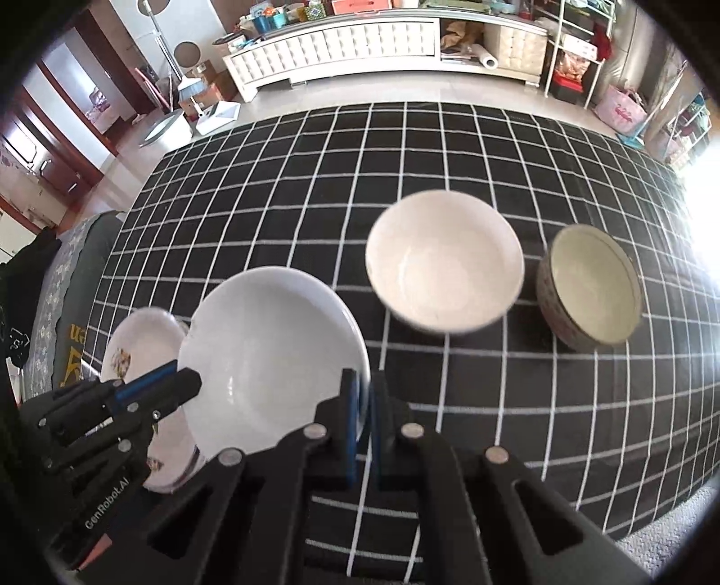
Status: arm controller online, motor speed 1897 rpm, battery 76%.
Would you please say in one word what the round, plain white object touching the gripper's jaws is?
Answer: Bowl
depth of the spot at (509, 210)
Use a full sentence.
Answer: The depth of the spot at (509, 210) is 25.0 cm.
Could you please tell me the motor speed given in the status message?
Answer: The motor speed is 1897 rpm.
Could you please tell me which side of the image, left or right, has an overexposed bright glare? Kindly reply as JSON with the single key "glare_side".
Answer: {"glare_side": "right"}
depth from camera for the cream bowl seen at (443, 261)
Use a full sentence.
Answer: The camera is separated from the cream bowl seen at (443, 261) by 20.9 cm.
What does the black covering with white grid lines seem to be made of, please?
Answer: It seems to be made of fabric.
